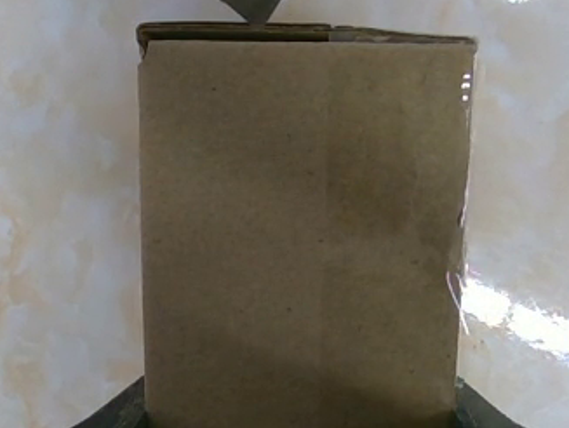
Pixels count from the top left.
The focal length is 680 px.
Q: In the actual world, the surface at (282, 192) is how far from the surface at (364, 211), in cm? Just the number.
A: 1.3
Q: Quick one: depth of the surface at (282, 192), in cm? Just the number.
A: 10.4
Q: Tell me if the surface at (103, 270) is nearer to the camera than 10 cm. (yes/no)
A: No
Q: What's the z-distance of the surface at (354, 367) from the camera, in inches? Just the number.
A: 4.2
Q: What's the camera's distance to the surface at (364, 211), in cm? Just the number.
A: 10.4
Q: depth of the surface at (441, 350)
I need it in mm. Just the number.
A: 106
